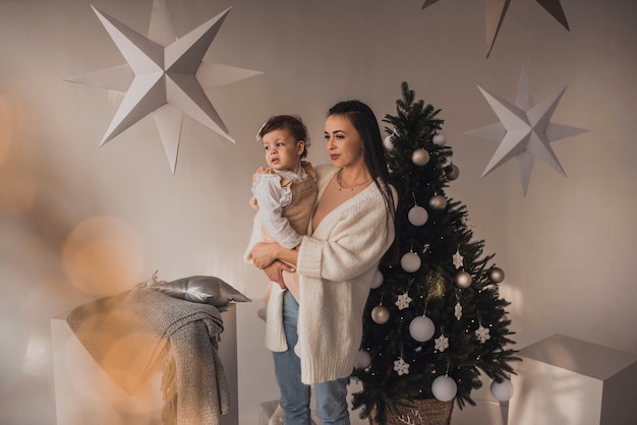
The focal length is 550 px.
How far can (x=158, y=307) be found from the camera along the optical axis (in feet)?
7.20

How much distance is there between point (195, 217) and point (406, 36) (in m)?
1.62

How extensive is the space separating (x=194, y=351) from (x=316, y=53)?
5.97 feet

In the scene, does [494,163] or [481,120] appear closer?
[494,163]

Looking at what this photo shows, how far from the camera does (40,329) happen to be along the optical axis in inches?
113

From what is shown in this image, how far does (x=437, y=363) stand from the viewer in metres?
2.19

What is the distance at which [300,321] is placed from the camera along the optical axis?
180 centimetres

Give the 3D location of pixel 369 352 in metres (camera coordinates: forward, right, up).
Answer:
(2.18, 0.20, -0.55)

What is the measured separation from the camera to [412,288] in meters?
2.15

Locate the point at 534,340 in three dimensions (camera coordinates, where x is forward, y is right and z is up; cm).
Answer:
(356, 140, -83)

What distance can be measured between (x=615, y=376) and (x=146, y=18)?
272 cm

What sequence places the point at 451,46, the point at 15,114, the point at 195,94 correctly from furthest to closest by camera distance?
the point at 451,46
the point at 15,114
the point at 195,94

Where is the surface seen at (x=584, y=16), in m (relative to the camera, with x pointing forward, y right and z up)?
(3.29, 1.59, 1.17)

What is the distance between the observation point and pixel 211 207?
3.10 meters

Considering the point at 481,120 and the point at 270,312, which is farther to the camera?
the point at 481,120

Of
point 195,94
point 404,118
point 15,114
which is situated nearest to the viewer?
point 195,94

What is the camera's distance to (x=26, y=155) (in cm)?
275

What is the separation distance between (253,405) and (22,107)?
197cm

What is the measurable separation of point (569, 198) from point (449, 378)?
1.88m

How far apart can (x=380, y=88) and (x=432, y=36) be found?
1.50 feet

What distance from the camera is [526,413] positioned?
243 centimetres

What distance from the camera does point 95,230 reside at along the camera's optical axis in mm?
2910

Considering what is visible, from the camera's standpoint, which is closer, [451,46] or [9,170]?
[9,170]
